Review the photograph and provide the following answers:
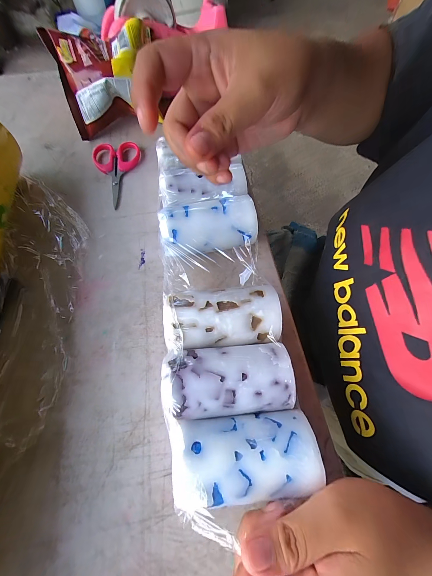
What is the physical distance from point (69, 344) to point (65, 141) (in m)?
0.301

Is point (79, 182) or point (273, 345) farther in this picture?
point (79, 182)

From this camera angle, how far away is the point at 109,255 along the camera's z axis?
26.9 cm

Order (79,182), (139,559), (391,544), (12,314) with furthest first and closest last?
(79,182), (12,314), (139,559), (391,544)

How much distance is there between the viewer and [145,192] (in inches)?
11.99

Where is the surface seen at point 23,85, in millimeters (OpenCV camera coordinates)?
(-329, -346, 417)

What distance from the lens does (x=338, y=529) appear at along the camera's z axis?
0.416ft

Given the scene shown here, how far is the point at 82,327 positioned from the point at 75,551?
0.528ft

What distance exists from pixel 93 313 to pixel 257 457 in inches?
7.47

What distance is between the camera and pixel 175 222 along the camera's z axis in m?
0.229

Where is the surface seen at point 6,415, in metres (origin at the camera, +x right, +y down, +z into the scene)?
(-0.169, 0.103, 0.196)

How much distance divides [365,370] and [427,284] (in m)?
0.088

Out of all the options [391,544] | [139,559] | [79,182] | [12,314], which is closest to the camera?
[391,544]

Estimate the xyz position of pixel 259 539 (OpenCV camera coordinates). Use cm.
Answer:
(2.3, 13.2, 12.7)

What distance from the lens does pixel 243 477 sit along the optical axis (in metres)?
0.147

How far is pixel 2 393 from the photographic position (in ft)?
0.671

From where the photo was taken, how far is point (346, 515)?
5.11 inches

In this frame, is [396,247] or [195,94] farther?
[396,247]

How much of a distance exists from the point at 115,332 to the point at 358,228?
0.832ft

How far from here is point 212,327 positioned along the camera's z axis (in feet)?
0.626

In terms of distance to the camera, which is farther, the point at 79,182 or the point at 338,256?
the point at 79,182

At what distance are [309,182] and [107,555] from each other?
1483 mm

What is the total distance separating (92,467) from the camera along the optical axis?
0.188 meters
